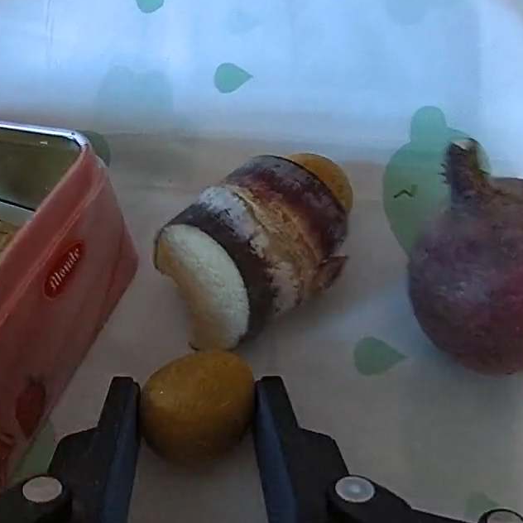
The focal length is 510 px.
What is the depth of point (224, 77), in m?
0.18
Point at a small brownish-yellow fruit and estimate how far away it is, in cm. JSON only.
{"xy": [197, 406], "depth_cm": 10.9}
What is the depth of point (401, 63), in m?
0.16
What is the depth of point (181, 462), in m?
0.11
